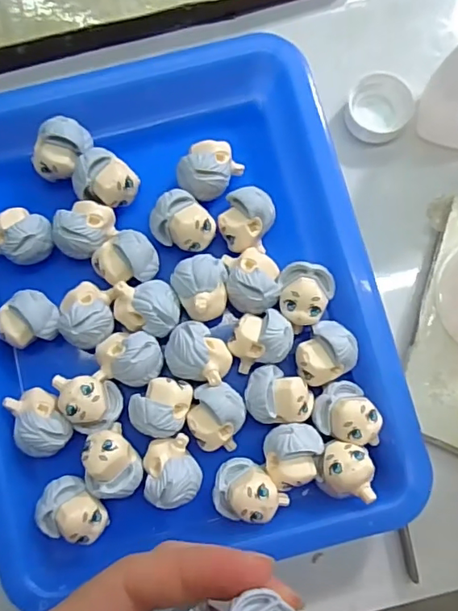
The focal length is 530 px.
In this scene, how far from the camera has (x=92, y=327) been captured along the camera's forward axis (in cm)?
21.5

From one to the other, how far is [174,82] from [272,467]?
178 millimetres

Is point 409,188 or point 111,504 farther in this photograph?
point 409,188

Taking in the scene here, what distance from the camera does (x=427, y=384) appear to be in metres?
0.234

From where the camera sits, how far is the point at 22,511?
20.2cm

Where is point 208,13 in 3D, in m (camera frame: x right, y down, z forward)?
(-0.011, -0.144, 0.270)

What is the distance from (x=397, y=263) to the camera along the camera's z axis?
25.4cm

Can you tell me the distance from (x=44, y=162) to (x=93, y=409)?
0.112 metres

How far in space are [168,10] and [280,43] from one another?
0.205 ft

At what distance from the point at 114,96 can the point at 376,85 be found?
0.125m

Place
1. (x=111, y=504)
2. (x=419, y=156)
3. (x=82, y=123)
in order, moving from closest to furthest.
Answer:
(x=111, y=504)
(x=82, y=123)
(x=419, y=156)

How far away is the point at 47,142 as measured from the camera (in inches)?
9.09

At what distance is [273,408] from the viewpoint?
0.700 feet

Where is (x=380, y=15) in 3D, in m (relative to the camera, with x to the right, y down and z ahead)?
(0.076, -0.145, 0.279)

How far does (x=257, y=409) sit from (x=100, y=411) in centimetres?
6.4

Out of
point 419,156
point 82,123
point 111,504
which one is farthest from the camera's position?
point 419,156

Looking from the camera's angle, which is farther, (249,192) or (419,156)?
(419,156)

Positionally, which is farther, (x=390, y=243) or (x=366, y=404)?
(x=390, y=243)

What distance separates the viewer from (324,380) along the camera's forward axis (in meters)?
0.221

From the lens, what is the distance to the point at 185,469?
0.207m

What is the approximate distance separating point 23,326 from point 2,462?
56mm

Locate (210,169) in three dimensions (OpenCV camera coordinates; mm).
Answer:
(-9, -58, 230)

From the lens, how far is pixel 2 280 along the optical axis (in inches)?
9.32
